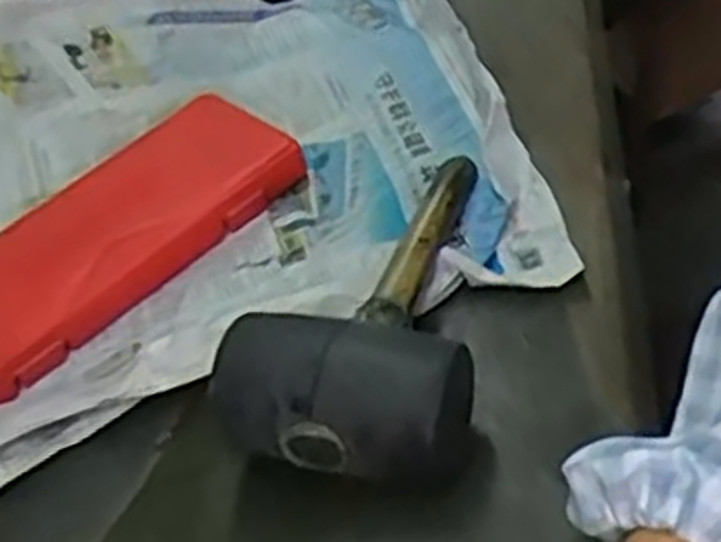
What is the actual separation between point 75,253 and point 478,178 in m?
0.239

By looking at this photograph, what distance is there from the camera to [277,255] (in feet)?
2.114

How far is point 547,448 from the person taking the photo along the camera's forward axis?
534 millimetres

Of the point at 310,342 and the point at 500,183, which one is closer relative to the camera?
the point at 310,342

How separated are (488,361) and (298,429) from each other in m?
0.129

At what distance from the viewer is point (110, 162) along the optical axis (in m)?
0.706

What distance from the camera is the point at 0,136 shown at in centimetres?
71.6

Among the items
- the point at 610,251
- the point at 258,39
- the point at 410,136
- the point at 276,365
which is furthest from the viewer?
the point at 258,39

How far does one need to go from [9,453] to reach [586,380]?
0.979ft

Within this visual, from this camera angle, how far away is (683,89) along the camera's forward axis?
1794mm

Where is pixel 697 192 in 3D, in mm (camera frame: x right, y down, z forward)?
(563, -131, 1814)

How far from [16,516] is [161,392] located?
0.093 metres

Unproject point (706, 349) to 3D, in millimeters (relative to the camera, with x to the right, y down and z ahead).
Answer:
(139, 31, 435)

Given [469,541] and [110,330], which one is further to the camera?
[110,330]

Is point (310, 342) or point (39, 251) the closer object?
point (310, 342)

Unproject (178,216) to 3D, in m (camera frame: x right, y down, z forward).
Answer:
(-0.106, -0.031, 0.654)

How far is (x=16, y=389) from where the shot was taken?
0.618m

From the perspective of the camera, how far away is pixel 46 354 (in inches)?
24.61

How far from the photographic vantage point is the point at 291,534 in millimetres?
519

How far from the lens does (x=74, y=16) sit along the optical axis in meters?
0.738

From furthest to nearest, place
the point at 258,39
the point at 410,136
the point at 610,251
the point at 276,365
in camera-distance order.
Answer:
the point at 258,39 > the point at 410,136 > the point at 610,251 > the point at 276,365

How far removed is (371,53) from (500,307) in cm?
25.0

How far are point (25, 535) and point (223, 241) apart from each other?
0.209 m
